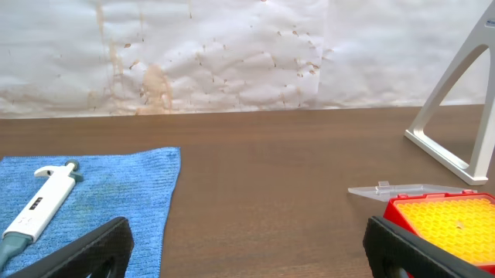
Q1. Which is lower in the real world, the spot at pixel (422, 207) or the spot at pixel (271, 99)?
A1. The spot at pixel (271, 99)

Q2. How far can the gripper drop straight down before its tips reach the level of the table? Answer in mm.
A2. 170 millimetres

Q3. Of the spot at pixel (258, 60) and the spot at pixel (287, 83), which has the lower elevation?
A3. The spot at pixel (287, 83)

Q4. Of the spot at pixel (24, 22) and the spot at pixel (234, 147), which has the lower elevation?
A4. The spot at pixel (234, 147)

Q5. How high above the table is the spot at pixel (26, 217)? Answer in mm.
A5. 23 millimetres

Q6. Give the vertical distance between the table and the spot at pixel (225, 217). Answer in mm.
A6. 0 millimetres

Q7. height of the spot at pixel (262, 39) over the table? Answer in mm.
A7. 166 millimetres

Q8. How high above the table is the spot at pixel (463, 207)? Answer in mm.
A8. 58 millimetres

